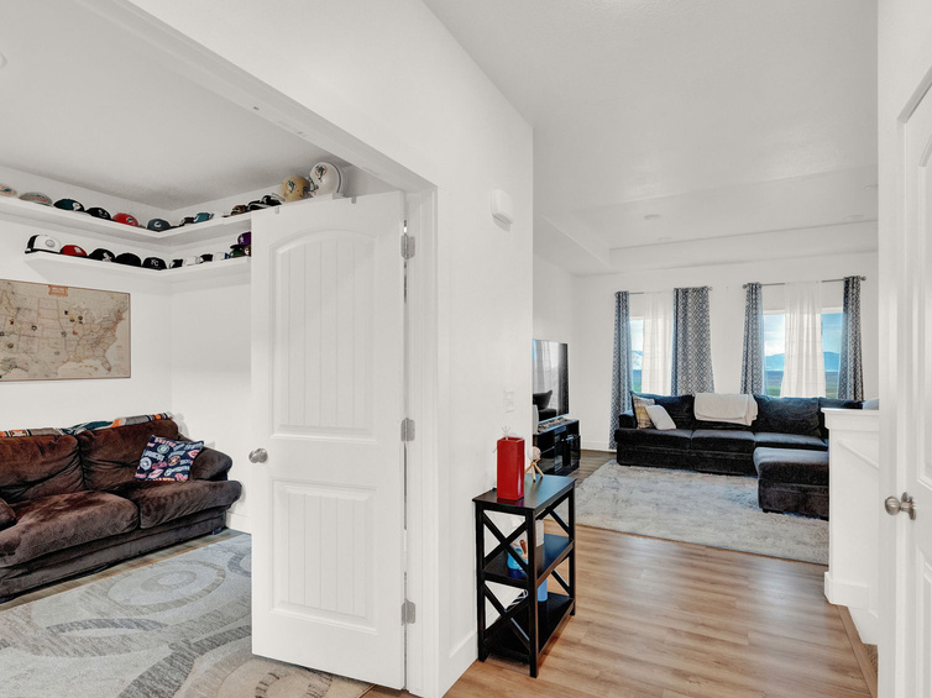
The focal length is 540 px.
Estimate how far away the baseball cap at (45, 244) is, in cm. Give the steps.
Edge pixels: (25, 246), (61, 246)
Physical span ≈ 24.2 cm
Span in the image = 61 − 25 = 36 px
Distance = focal length × physical span / span in the image = 540 × 24.2 / 36 = 363.0 cm
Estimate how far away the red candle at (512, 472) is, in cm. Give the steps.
Edge pixels: (510, 436), (510, 500)
Physical span ≈ 28.3 cm
Span in the image = 500 − 436 = 64 px
Distance = focal length × physical span / span in the image = 540 × 28.3 / 64 = 238.8 cm
